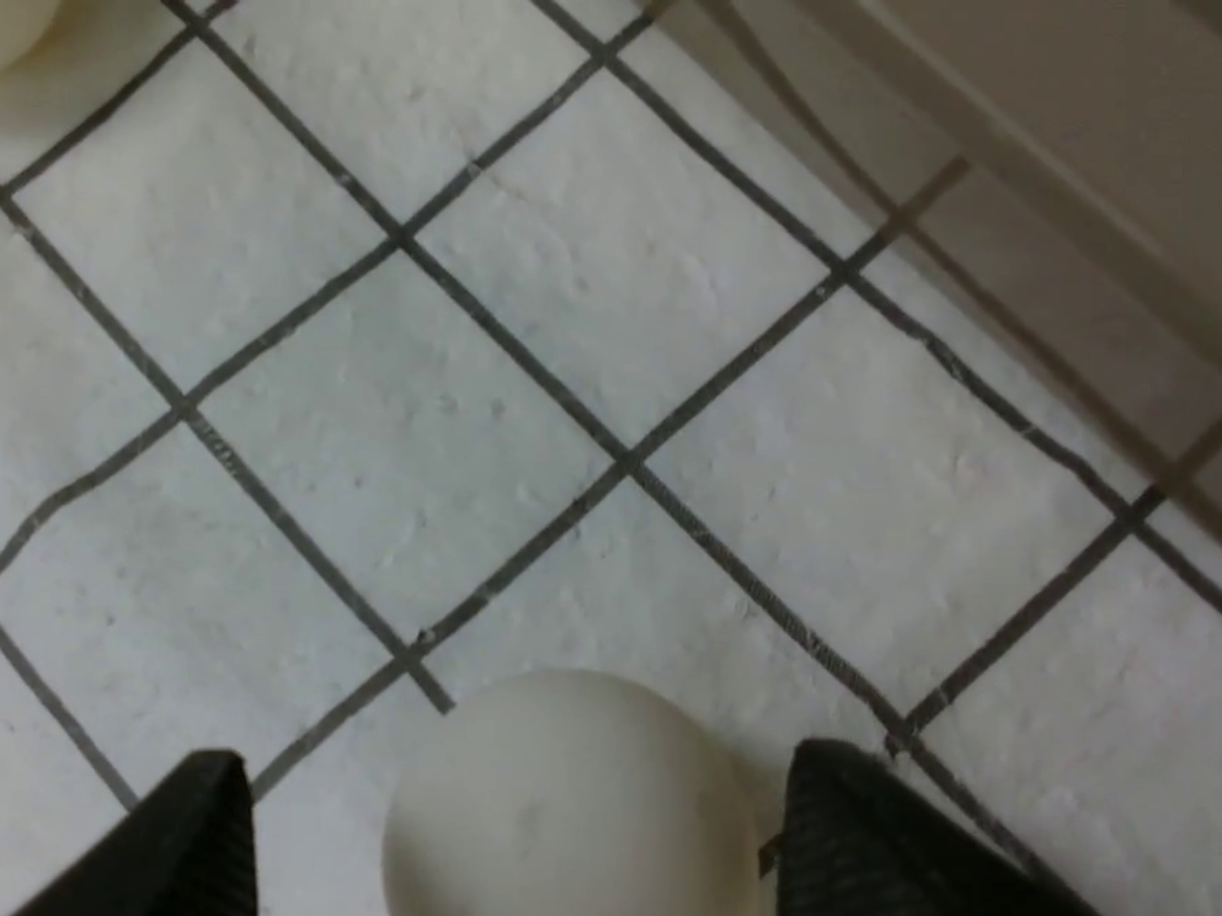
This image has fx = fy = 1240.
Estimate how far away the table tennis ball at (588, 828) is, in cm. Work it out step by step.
Actual span ≈ 3.8 cm
Edge pixels: (386, 828), (753, 828)
Span in pixels = 753 - 386 = 367 px
Depth = focal length × actual span / span in pixels = 1240 × 3.8 / 367 = 12.8 cm
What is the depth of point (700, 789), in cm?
12.6
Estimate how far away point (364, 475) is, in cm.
16.8
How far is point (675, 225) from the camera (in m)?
0.173
